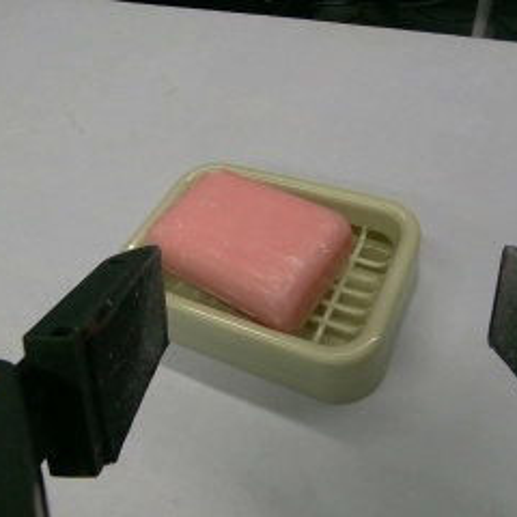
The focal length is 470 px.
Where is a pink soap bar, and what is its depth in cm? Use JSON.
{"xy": [250, 242], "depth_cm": 18.6}
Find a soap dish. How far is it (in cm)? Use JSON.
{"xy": [326, 360], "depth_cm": 16.6}
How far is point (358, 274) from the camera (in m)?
0.21
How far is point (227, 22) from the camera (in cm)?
40.8
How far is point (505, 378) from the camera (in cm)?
18.6
